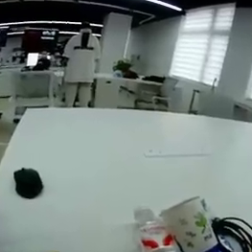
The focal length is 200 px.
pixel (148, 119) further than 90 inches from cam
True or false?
false
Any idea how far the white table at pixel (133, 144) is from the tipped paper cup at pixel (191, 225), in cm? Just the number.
48.2
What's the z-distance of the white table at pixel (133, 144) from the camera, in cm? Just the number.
71.8
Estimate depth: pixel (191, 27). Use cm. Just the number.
443.9
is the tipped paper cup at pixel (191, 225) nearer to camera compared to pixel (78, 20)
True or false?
true
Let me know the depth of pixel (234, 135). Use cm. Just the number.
106.2
